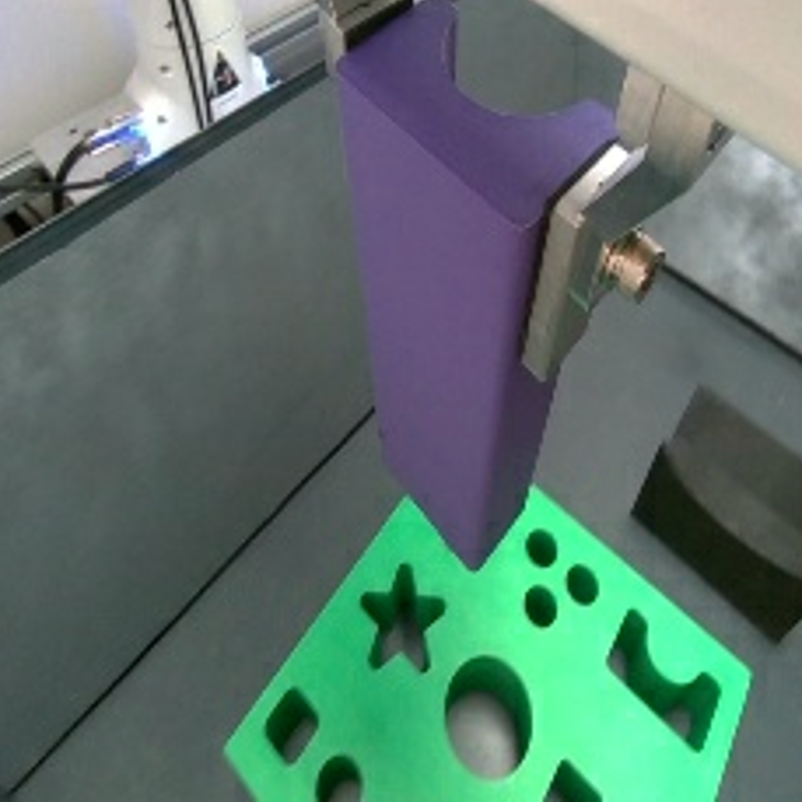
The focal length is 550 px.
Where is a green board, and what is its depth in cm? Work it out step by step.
Pixel: (607, 688)
Endpoints: (299, 646), (719, 646)
Apparent span = 719 − 299 = 420 px
Physical span ≈ 26.7 cm
Distance = focal length × physical span ÷ apparent span = 550 × 26.7 ÷ 420 = 35.0 cm
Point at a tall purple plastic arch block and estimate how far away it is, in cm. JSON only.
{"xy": [453, 197], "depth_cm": 11.6}
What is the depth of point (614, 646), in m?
0.388
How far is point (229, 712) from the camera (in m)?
0.372
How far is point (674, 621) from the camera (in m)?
0.354
